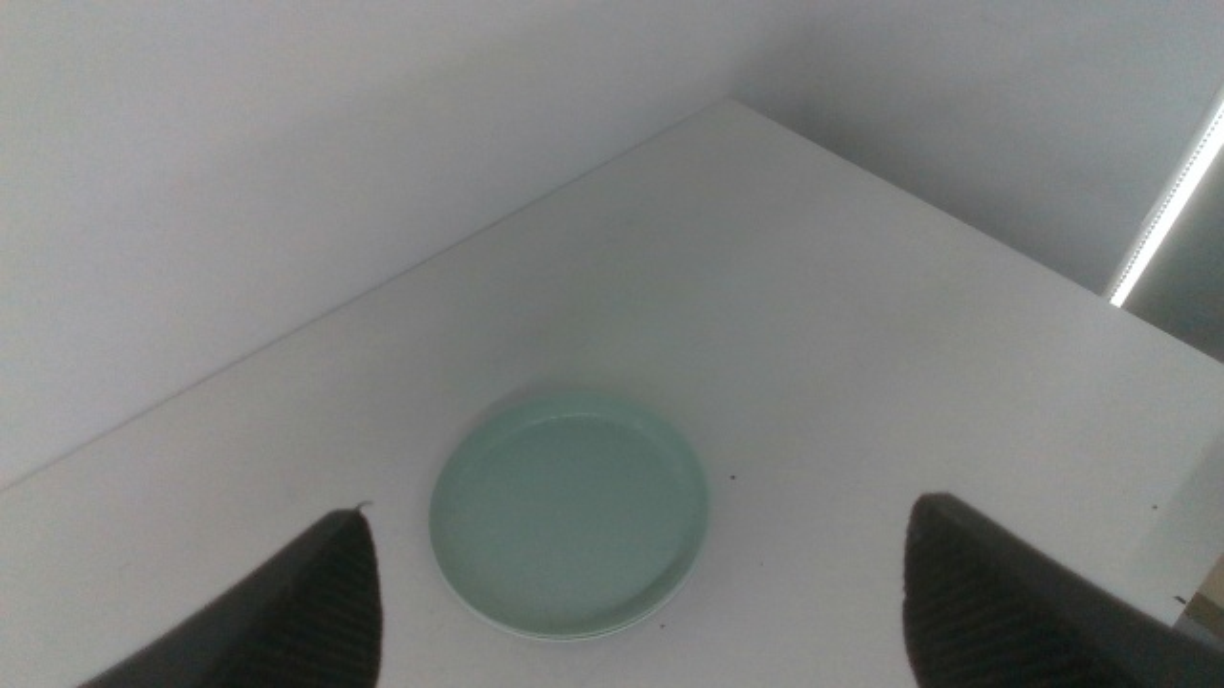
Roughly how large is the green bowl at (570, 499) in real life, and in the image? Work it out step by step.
Actual size ~ 19.1 cm
Edges: (431, 516), (706, 516)
Size in the image = 706 - 431 = 275 px
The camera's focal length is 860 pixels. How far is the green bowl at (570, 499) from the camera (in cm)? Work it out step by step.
Distance from the camera = focal length * actual size / size in the image = 860 * 19.1 / 275 = 59.7 cm
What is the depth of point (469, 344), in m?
0.736
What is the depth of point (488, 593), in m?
0.569
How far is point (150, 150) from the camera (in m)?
0.564
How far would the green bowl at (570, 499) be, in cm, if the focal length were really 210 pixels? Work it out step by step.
Distance from the camera = focal length * actual size / size in the image = 210 * 19.1 / 275 = 14.6 cm
